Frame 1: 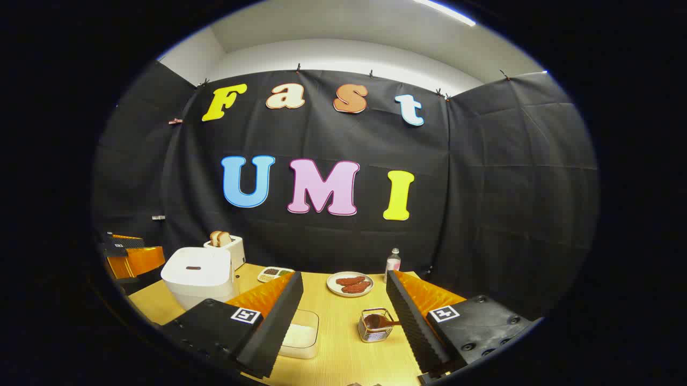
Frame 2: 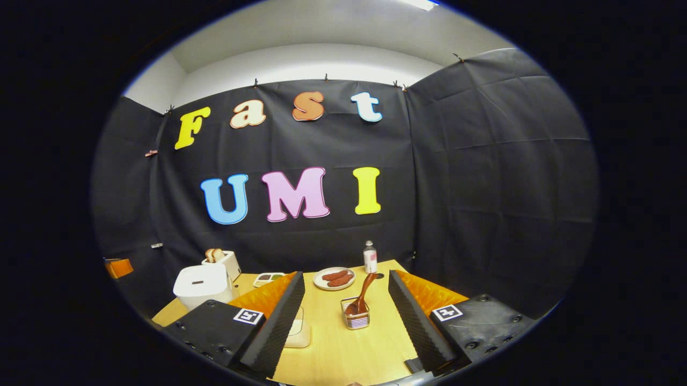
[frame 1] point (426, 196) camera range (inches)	38
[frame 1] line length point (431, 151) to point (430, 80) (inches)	36
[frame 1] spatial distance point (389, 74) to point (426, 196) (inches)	43
